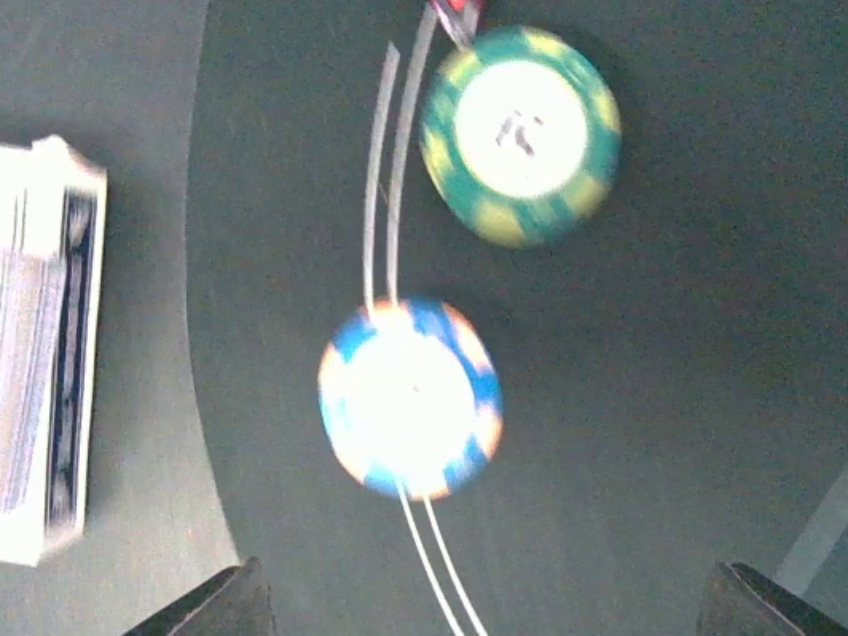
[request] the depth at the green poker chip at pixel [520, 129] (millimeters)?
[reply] 129 mm
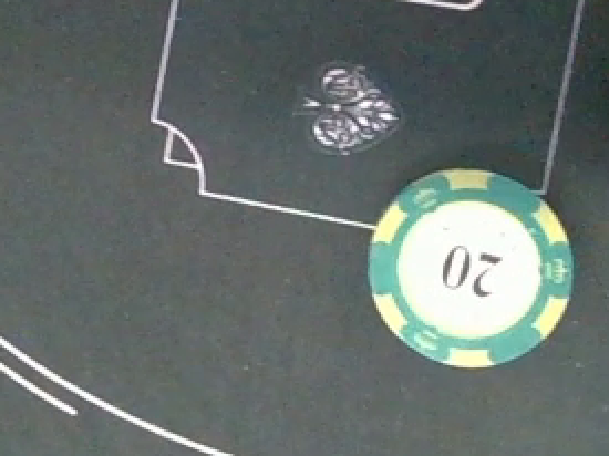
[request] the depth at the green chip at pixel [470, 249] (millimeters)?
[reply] 175 mm
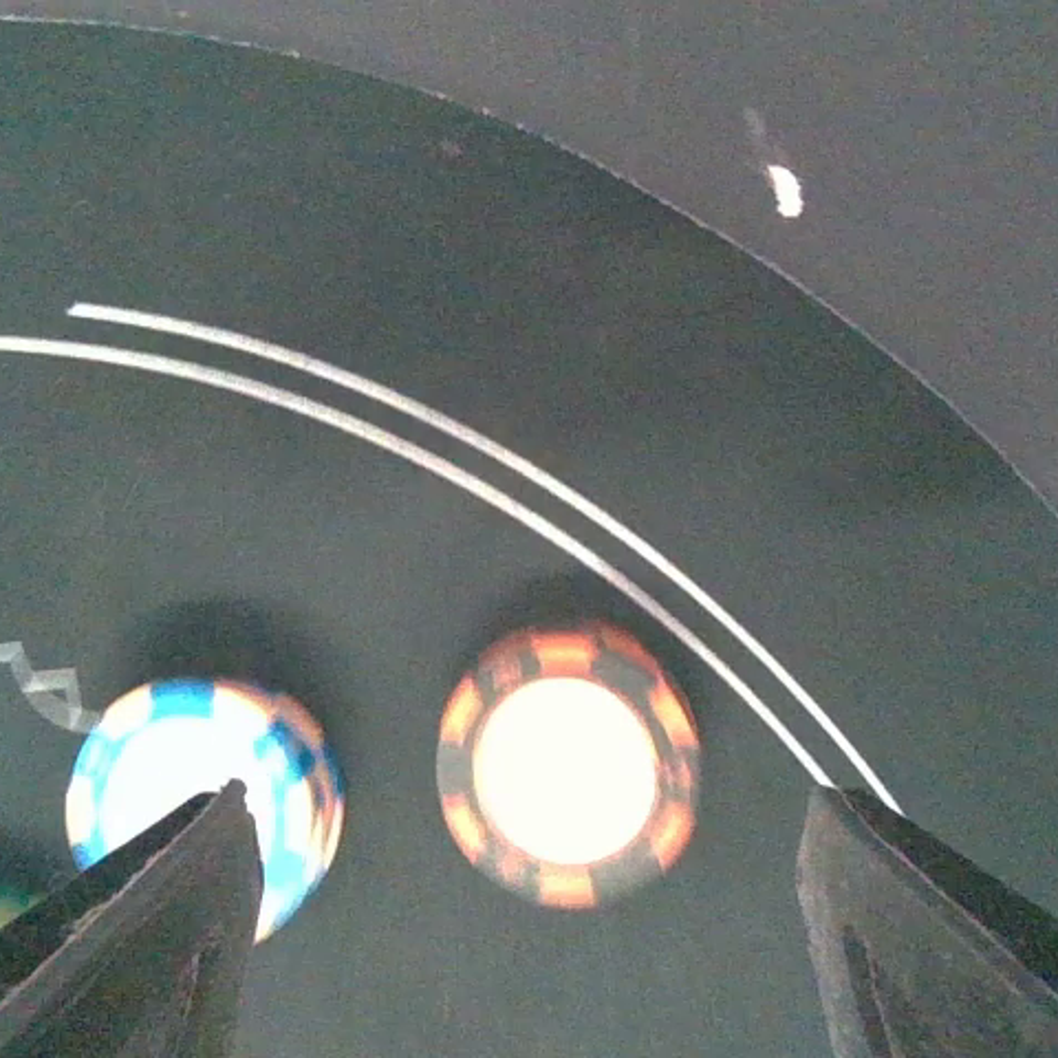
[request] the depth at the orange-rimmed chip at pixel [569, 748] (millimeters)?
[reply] 129 mm
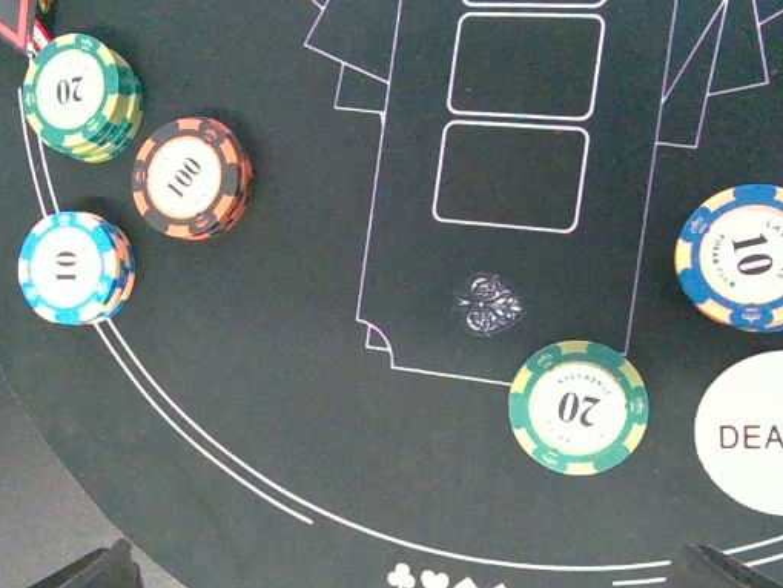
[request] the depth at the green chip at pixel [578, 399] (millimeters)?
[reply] 177 mm
